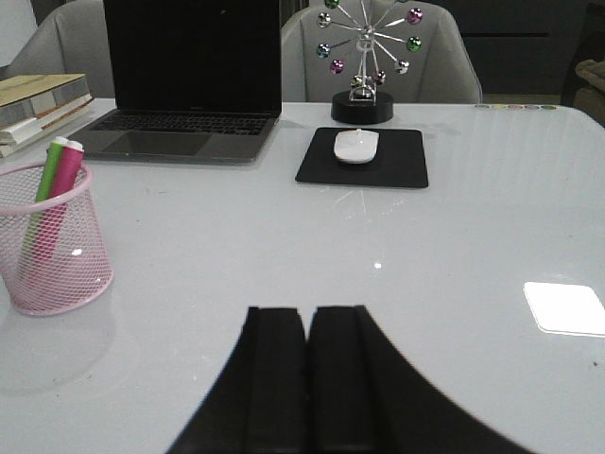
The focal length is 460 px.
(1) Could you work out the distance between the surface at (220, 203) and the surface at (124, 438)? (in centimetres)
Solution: Roughly 29.4 centimetres.
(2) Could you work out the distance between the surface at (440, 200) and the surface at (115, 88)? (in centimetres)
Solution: Roughly 60.7 centimetres.
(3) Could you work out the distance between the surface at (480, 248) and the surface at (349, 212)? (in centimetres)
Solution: Roughly 13.9 centimetres.
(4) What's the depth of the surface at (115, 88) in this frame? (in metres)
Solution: The camera is 0.831 metres from the surface at (115, 88).
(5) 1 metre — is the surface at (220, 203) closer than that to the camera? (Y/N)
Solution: Y
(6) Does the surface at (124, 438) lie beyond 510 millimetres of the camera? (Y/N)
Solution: N
